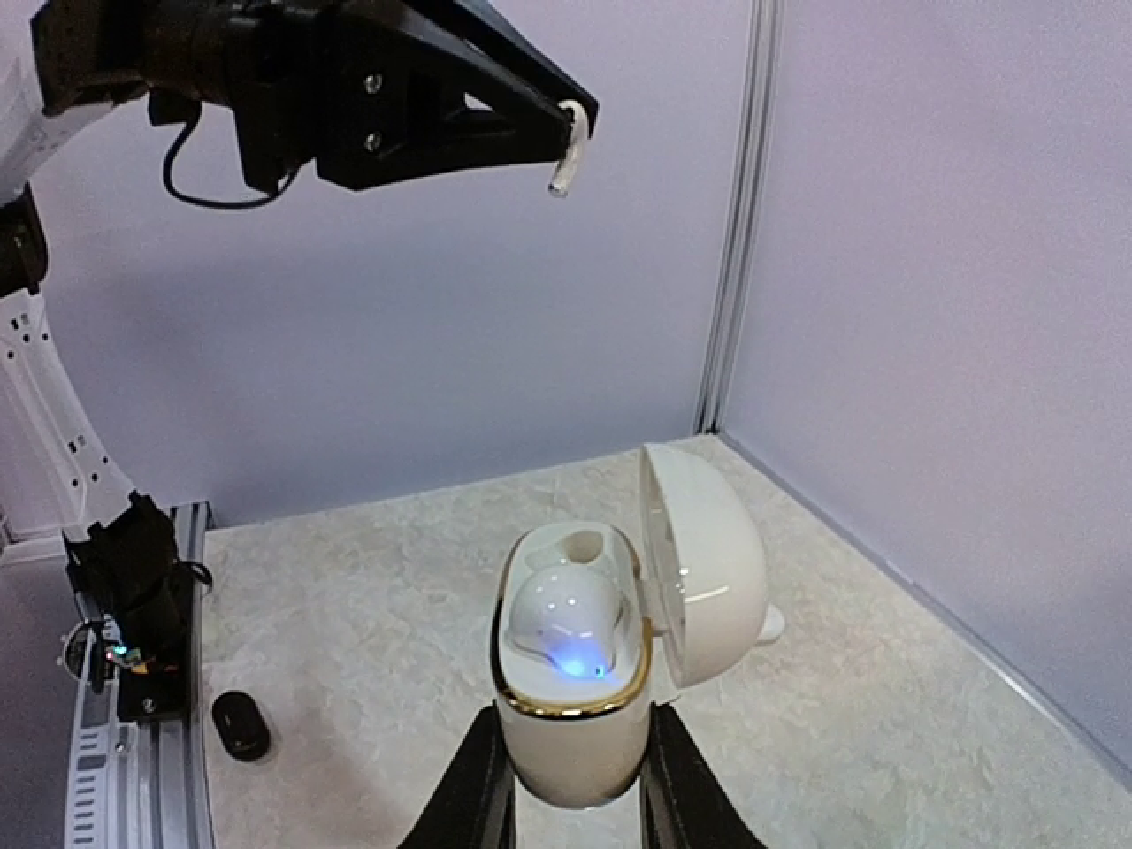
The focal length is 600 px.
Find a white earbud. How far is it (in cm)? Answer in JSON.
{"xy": [568, 605], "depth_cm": 7.5}
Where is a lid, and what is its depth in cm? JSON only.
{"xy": [704, 566], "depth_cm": 7.3}
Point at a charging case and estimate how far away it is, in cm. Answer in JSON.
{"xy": [697, 611], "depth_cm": 7.1}
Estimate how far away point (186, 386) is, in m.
0.575
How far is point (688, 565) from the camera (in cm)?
7.4
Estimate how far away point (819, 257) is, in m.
0.693
